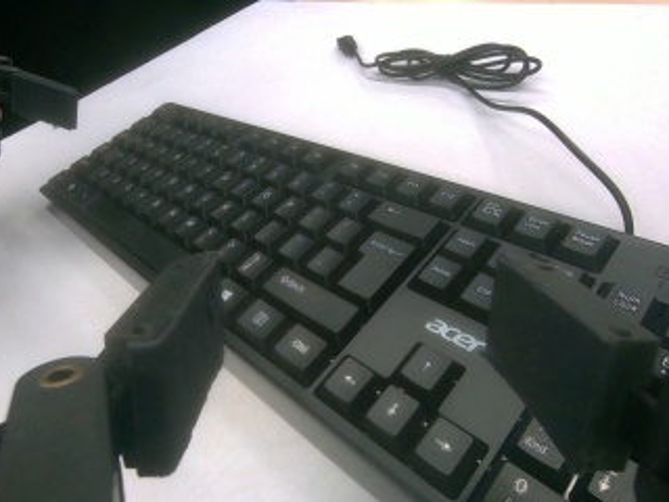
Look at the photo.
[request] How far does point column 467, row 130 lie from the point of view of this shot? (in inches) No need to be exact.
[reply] 11
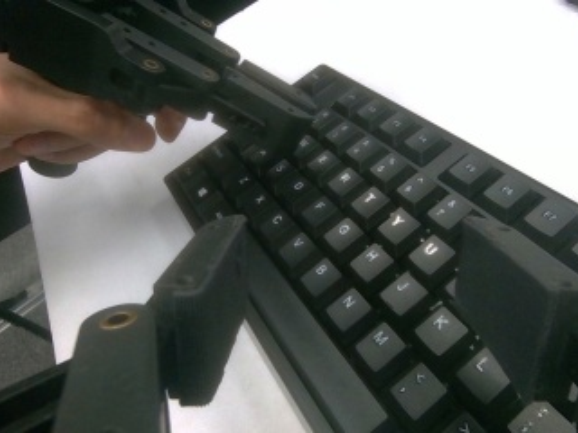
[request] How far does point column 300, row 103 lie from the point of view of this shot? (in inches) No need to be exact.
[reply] 7
